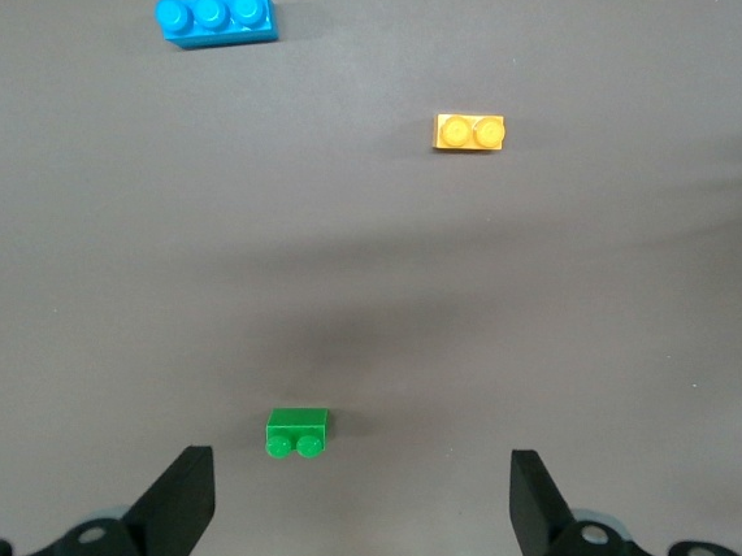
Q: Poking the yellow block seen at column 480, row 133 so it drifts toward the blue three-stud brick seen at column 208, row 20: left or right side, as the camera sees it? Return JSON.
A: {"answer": "right"}
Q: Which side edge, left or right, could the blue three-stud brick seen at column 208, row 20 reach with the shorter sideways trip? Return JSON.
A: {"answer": "left"}
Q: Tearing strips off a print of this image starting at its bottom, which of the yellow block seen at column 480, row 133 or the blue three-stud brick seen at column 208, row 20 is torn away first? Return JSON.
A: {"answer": "the yellow block"}
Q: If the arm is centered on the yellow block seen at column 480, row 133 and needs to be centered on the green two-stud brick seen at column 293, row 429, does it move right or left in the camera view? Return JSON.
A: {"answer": "left"}
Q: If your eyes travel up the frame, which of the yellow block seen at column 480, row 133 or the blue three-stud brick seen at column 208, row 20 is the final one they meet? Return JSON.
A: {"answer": "the blue three-stud brick"}
